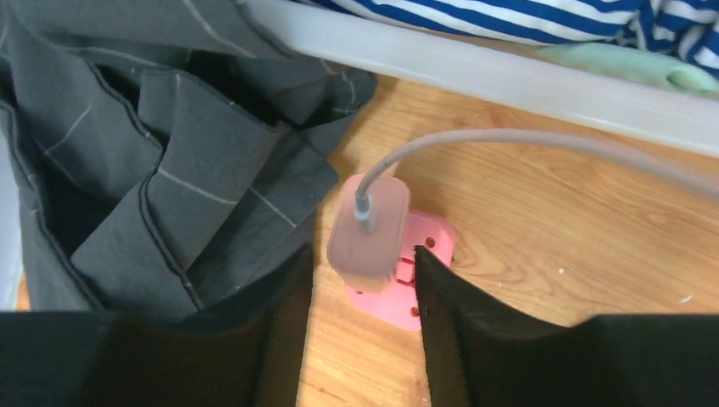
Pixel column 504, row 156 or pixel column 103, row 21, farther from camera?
pixel column 504, row 156

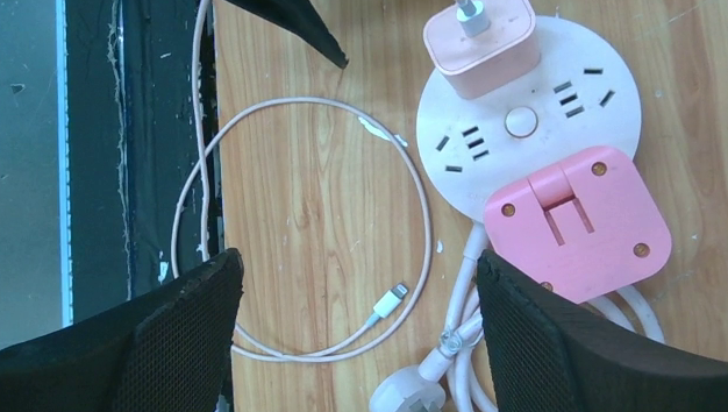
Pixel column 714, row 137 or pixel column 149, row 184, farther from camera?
pixel column 149, row 184

